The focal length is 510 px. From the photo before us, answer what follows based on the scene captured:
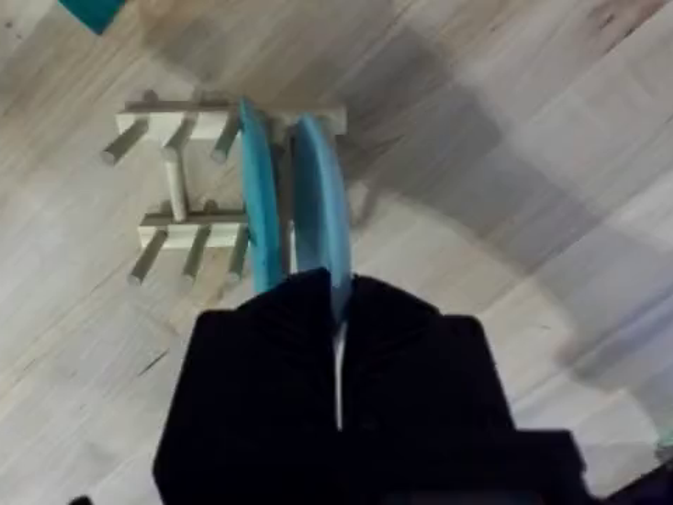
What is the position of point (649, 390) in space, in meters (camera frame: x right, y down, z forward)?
(0.248, 0.109, 0.409)

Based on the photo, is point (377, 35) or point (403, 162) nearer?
point (377, 35)

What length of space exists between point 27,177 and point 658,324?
0.439 m

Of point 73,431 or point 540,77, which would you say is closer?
point 540,77

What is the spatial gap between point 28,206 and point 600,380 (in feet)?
1.387

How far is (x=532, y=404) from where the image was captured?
408mm

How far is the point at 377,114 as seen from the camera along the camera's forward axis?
297 millimetres

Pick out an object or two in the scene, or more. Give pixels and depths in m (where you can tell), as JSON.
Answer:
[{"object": "rack", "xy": [181, 183], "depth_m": 0.302}, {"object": "outer blue plate", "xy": [318, 190]}]

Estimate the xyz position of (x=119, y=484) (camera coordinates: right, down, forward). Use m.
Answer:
(-0.178, 0.191, 0.423)

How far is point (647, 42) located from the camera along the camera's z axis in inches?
11.34

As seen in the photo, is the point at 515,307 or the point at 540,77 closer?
the point at 540,77

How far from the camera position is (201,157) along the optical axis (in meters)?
0.302

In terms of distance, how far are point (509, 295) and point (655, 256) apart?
3.98 inches

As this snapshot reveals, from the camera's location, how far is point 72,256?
32.7cm

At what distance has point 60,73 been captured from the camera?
27.8 centimetres

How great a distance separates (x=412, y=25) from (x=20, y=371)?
0.350m

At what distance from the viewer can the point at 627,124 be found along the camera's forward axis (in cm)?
30.9

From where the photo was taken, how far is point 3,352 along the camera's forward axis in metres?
0.358
